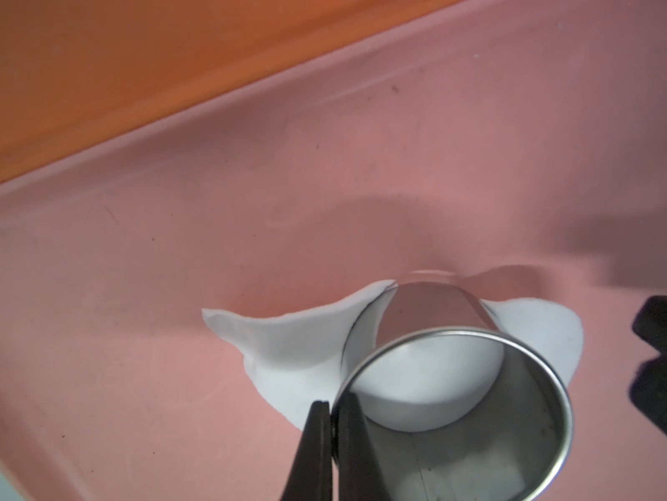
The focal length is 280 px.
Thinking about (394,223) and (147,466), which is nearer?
(394,223)

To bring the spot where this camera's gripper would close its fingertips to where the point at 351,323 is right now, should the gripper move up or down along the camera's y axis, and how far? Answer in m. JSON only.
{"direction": "up", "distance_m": 0.023}

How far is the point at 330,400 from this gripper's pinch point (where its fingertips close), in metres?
0.028

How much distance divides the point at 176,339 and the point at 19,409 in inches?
3.02

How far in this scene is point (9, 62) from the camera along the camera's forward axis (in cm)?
7.6

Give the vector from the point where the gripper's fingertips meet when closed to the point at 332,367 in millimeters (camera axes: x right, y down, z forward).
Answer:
(6, -4, 22)

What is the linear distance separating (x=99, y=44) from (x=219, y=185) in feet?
0.164

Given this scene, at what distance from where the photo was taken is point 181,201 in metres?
0.094

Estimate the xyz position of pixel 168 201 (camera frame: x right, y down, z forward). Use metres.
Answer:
(-0.058, -0.016, 0.093)

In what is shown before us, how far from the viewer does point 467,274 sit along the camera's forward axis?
0.112m

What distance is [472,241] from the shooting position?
0.356ft

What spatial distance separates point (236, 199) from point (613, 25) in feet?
0.424

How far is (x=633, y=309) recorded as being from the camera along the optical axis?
12.5 cm

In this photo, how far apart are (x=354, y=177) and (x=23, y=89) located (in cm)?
10.6

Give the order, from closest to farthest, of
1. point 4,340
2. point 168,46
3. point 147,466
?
point 168,46
point 4,340
point 147,466

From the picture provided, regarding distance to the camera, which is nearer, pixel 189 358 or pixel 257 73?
pixel 257 73

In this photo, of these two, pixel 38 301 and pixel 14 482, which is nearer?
pixel 38 301

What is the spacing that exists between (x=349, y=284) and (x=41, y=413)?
0.467ft

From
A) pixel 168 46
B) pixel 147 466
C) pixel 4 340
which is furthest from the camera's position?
pixel 147 466

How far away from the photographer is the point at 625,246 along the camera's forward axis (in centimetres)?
11.5

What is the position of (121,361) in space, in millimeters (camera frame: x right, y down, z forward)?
(-87, 42, 109)

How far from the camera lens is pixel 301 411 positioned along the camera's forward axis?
4.84 inches

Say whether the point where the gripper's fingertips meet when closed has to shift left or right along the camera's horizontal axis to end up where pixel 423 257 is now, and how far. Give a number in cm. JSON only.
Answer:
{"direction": "right", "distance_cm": 4.1}

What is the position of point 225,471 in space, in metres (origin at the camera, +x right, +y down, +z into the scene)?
(-0.052, 0.098, 0.130)

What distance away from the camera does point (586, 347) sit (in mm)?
128

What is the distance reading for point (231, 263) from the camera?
0.334 ft

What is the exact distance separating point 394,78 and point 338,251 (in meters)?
0.056
